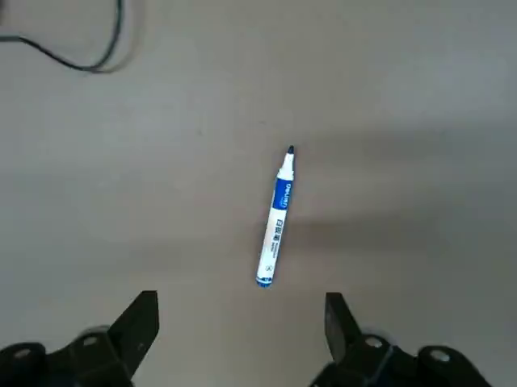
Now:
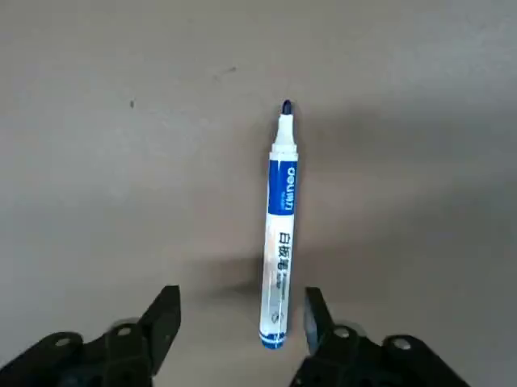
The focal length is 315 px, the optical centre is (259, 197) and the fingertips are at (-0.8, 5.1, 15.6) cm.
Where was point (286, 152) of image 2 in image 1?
[287, 175]
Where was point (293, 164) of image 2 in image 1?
[290, 182]
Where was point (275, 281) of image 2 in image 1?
[270, 247]
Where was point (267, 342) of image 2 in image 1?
[260, 282]
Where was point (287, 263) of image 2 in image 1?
[278, 237]
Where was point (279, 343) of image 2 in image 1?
[268, 283]
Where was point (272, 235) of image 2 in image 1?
[272, 220]
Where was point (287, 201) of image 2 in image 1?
[283, 202]
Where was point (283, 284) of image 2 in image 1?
[274, 248]
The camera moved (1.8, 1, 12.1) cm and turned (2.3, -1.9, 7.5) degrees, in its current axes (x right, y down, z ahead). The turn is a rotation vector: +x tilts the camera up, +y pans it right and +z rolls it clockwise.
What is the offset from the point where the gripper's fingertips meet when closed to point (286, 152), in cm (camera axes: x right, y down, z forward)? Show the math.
In image 1: (287, 175)
Lens distortion: small
Without the rotation = (287, 175) rotated by (-2.3, 1.9, -7.5) degrees = (295, 183)
Shift in y = 183 - 152 = 31 px
Pixels from centre = 183 - 197 = -14 px
Depth = (focal length * move down - pixels from centre * move ahead) / shift = (315 * 1 - (-14) * 12.1) / 31 = (315 - (-169.4)) / 31 = 484.4 / 31 = 15.6 cm
Right of the camera = (x - centre x) * depth / focal length = (286 - 259) * 15.6 / 315 = 1.3 cm
Down from the camera = (y - centre y) * depth / focal length = (152 - 197) * 15.6 / 315 = -2.2 cm
From the fingertips = (right, down, depth) - fingertips = (1.3, -2.2, 15.6) - (-0.8, 5.1, 15.6) = (2.1, -7.3, 0.0) cm
If I closed now, would that point be between the fingertips? no
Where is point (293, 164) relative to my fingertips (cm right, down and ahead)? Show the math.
In image 1: (290, 182)
Lens distortion: small
Without the rotation = (290, 182) rotated by (-2.3, 1.9, -7.5) degrees = (299, 190)
Shift in y = 190 - 164 = 26 px
Pixels from centre = 190 - 197 = -7 px
Depth = (focal length * move down - pixels from centre * move ahead) / shift = (315 * 1 - (-7) * 12.1) / 26 = (315 - (-84.7)) / 26 = 399.7 / 26 = 15.4 cm
Right of the camera = (x - centre x) * depth / focal length = (293 - 259) * 15.4 / 315 = 1.7 cm
Down from the camera = (y - centre y) * depth / focal length = (164 - 197) * 15.4 / 315 = -1.6 cm
From the fingertips = (right, down, depth) - fingertips = (1.7, -1.6, 15.4) - (-0.8, 5.1, 15.6) = (2.5, -6.7, -0.2) cm
If I closed now, would that point be between the fingertips? no
